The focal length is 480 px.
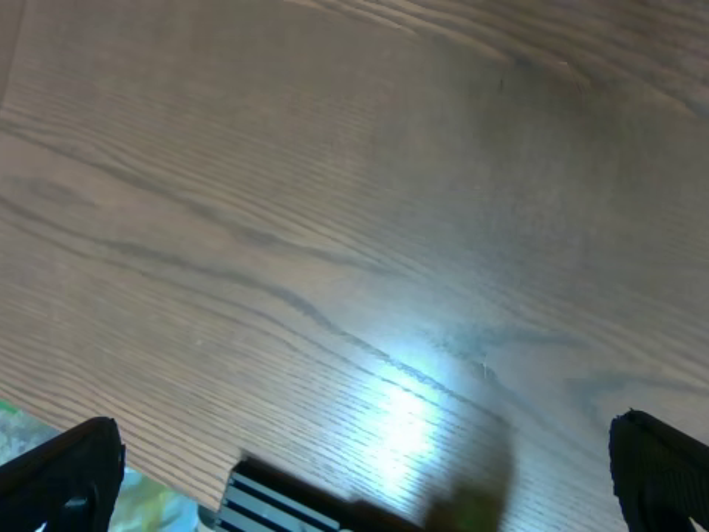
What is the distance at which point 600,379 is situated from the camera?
35.2 centimetres

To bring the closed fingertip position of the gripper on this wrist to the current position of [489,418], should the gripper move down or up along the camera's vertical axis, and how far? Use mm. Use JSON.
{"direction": "down", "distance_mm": 88}

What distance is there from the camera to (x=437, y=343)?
0.385 meters

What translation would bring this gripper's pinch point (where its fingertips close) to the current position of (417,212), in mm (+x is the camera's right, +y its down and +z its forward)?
(47, -77, 290)

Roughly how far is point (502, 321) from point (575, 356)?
0.060 metres

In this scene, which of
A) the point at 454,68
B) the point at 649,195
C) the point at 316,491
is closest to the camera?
the point at 649,195

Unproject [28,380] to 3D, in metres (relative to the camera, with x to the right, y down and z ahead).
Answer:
(-0.327, 0.115, 0.497)

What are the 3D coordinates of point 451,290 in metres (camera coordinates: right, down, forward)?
(0.078, 0.019, 0.380)

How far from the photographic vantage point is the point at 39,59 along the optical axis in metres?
0.477

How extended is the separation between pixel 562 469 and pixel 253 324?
28.0cm

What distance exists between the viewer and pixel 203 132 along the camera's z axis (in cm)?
43.4

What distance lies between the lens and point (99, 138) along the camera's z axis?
46.2cm

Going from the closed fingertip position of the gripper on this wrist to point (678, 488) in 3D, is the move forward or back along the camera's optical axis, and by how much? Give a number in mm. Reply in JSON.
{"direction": "back", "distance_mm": 24}

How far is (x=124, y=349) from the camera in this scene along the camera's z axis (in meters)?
0.465

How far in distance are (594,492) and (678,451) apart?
1.143ft

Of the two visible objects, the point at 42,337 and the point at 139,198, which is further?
the point at 42,337

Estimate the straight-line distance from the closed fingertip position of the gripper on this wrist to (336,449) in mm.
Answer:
341

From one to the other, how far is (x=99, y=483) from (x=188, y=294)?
369 mm

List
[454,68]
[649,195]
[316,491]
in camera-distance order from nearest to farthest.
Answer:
1. [649,195]
2. [454,68]
3. [316,491]

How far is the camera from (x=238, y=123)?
16.69 inches

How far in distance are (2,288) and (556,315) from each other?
53.0 centimetres

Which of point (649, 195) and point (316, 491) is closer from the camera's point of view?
point (649, 195)

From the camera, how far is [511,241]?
1.201 ft

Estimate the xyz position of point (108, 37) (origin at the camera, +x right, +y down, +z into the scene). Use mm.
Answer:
(-228, -212, 456)

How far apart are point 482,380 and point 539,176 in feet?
0.542

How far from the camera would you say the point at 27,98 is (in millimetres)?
483

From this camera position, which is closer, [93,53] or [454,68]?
[454,68]
